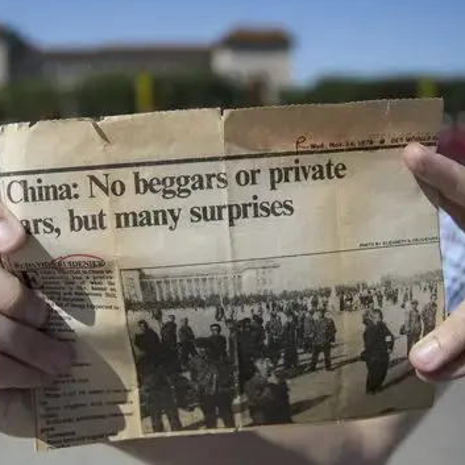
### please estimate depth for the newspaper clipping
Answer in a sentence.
In this image, the depth of the newspaper clipping is roughly 46.5 cm.

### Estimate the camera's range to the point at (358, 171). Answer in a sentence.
Relative to the camera, the point at (358, 171) sits at a depth of 46.8 cm.

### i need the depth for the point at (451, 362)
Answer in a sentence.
Looking through the camera, the point at (451, 362) is about 47.4 cm away.

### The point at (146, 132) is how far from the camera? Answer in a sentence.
From the lens, the point at (146, 132) is about 45.6 cm away.

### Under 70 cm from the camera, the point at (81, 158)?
Yep

